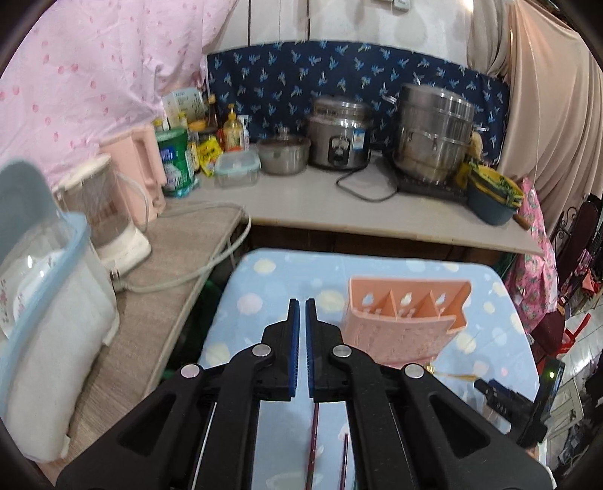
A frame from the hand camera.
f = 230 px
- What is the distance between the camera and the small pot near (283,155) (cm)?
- ~72.2 centimeters
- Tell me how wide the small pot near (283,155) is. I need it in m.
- ~0.176 meters
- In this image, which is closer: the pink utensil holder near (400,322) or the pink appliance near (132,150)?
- the pink utensil holder
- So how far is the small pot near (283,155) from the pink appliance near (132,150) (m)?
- ~0.469 meters
